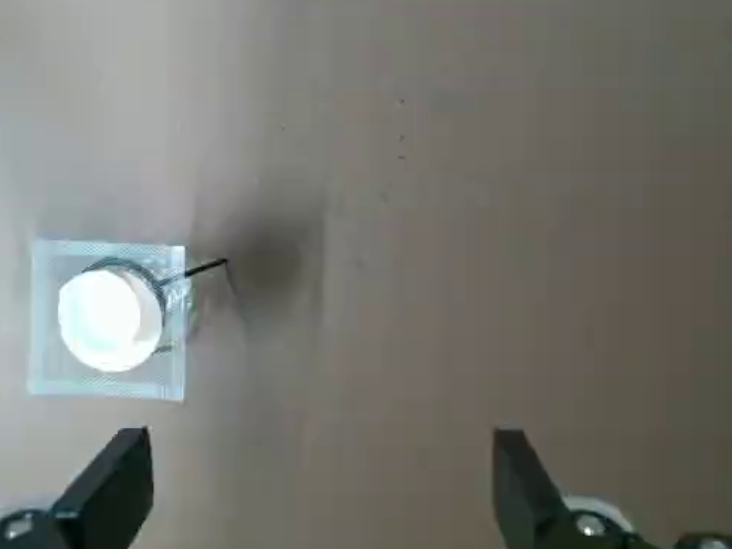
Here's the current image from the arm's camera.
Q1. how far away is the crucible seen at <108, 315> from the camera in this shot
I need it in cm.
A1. 45.2 centimetres

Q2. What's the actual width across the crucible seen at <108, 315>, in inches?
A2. 3.2 inches

